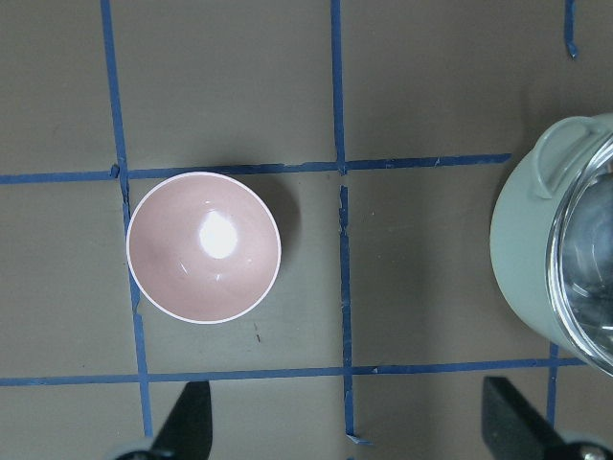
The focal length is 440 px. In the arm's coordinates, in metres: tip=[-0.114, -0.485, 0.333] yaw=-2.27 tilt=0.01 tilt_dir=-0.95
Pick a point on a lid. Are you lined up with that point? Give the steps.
Lid: at (579, 251)
Where the gripper would land: (321, 252)
Offset right in the picture ≈ 0.263 m
Offset up in the picture ≈ 0.002 m
Picture right, in the arm's axes = (cos(yaw), sin(yaw)) = (cos(-2.27), sin(-2.27)) = (-0.644, -0.765)
Picture up, in the arm's axes = (-sin(yaw), cos(yaw)) = (0.765, -0.644)
Move = offset right × picture right + offset up × picture up = 0.263 × (-0.644, -0.765) + 0.002 × (0.765, -0.644) = (-0.168, -0.202) m
Goal = tip + move = (-0.114, -0.485) + (-0.168, -0.202) = (-0.282, -0.687) m
Distance to move = √((-0.168)² + (-0.202)²) = 0.263 m
Lined up (within 0.02 m)? 0.263 ≥ 0.02, so no
